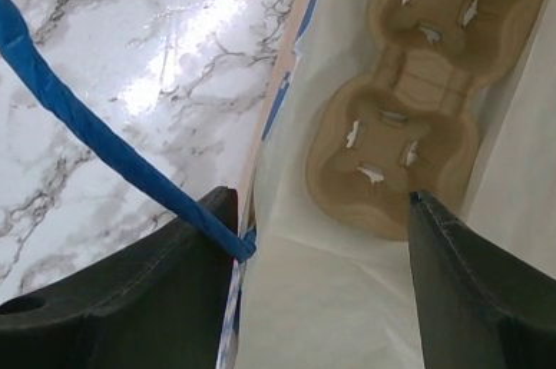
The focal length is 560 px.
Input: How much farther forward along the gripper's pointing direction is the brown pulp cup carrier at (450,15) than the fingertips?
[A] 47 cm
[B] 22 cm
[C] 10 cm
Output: [B] 22 cm
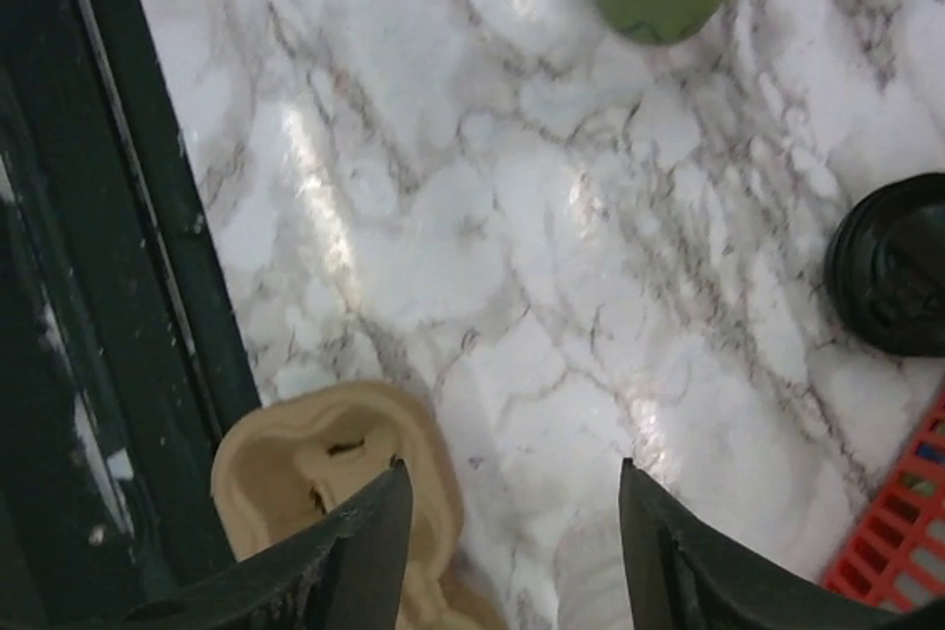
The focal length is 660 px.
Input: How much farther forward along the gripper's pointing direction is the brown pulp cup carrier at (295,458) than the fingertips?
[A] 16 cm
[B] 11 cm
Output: [B] 11 cm
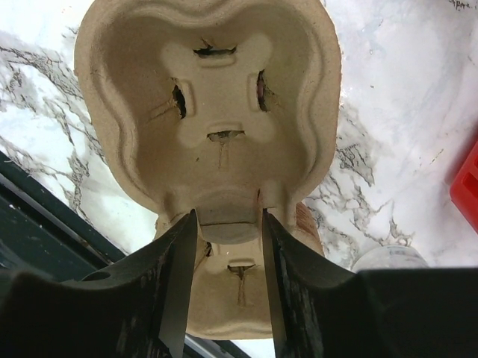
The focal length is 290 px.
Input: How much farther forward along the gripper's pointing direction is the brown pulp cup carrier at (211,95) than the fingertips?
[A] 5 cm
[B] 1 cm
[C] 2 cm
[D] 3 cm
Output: [A] 5 cm
